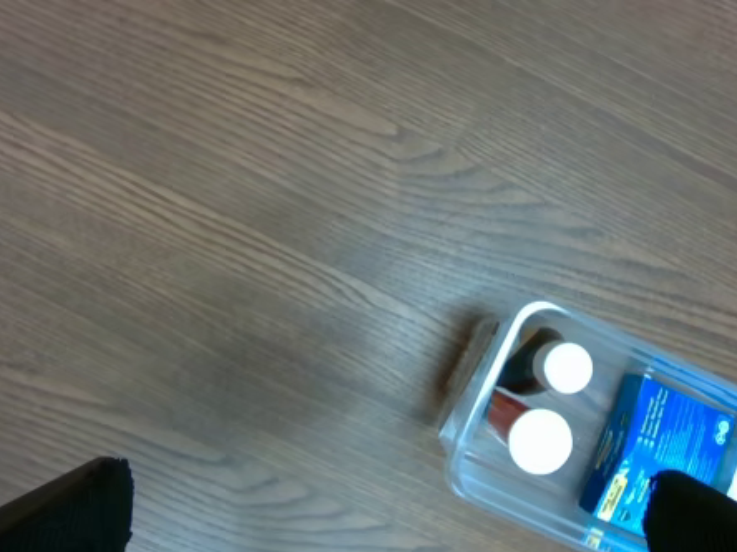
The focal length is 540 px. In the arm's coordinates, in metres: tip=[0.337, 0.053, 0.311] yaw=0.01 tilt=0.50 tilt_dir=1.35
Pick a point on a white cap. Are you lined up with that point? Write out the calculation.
White cap: pixel (541, 436)
Spot straight below the gripper: (333, 356)
Offset right in the image ~ 0.106 m
Offset up in the image ~ -0.032 m
Image right, in the arm's axes = (cos(yaw), sin(yaw)) = (cos(0.01), sin(0.01)) = (1.000, 0.010)
Image up, in the arm's axes = (-sin(yaw), cos(yaw)) = (-0.010, 1.000)
Move = offset right * image right + offset up * image up = 0.106 * (1.000, 0.010) + (-0.032) * (-0.010, 1.000) = (0.106, -0.031) m
Target = tip + move = (0.337, 0.053) + (0.106, -0.031) = (0.443, 0.022) m
Length of the move = sqrt(0.106**2 + (-0.031)**2) = 0.110 m
Lined up (within 0.02 m)? 0.110 >= 0.02, so no
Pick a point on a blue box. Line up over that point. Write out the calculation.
Blue box: pixel (668, 433)
Spot straight below the gripper: (333, 356)
Offset right in the image ~ 0.248 m
Offset up in the image ~ -0.055 m
Image right, in the arm's axes = (cos(yaw), sin(yaw)) = (cos(0.01), sin(0.01)) = (1.000, 0.010)
Image up, in the arm's axes = (-sin(yaw), cos(yaw)) = (-0.010, 1.000)
Move = offset right * image right + offset up * image up = 0.248 * (1.000, 0.010) + (-0.055) * (-0.010, 1.000) = (0.249, -0.053) m
Target = tip + move = (0.337, 0.053) + (0.249, -0.053) = (0.586, 0.000) m
Length of the move = sqrt(0.249**2 + (-0.053)**2) = 0.255 m
Lined up before moving (within 0.02 m)? 0.255 >= 0.02, so no
